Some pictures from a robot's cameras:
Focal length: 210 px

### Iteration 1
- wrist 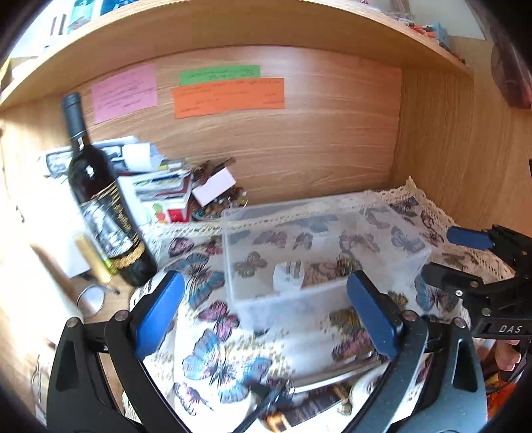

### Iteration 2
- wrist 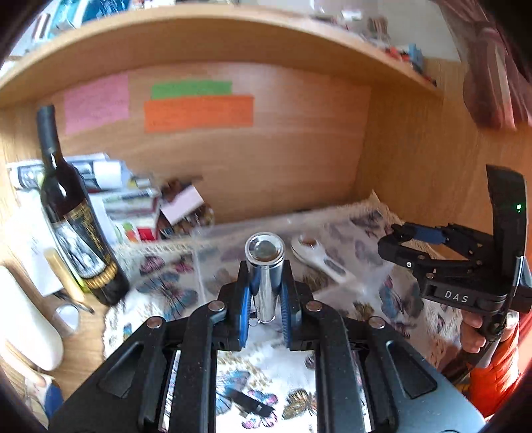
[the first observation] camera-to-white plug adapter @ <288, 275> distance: 24 cm
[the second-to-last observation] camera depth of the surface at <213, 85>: 30 cm
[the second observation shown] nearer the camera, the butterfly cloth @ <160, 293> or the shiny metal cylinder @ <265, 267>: The shiny metal cylinder
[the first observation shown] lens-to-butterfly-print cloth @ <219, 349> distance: 18 cm
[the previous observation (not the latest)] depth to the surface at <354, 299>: 10 cm
